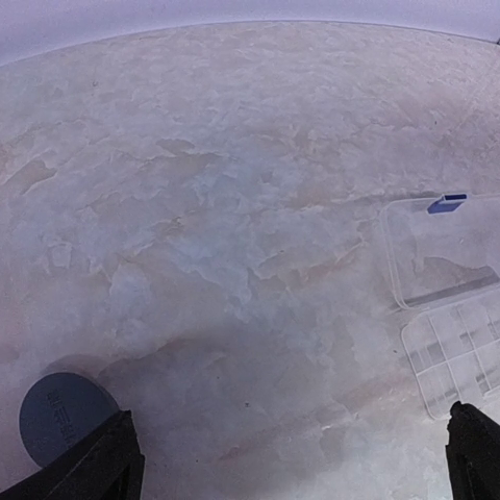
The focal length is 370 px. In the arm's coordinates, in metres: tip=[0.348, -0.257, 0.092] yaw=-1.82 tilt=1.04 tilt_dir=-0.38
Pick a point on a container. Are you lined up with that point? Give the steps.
Container: pixel (485, 330)
Going straight down, the gripper lands at: (257, 445)
Offset right in the picture ~ 0.154 m
Offset up in the picture ~ 0.063 m
Picture right, in the arm's axes = (cos(yaw), sin(yaw)) = (cos(-1.82), sin(-1.82)) = (-0.247, -0.969)
Picture up, in the arm's axes = (-sin(yaw), cos(yaw)) = (0.969, -0.247)
Move = offset right * picture right + offset up * picture up = 0.154 * (-0.247, -0.969) + 0.063 * (0.969, -0.247) = (0.023, -0.165) m
New position = tip + move = (0.348, -0.257) + (0.023, -0.165) = (0.371, -0.422) m
Distance to move = sqrt(0.023**2 + (-0.165)**2) = 0.167 m
Lined up (within 0.02 m)? 0.167 >= 0.02, so no
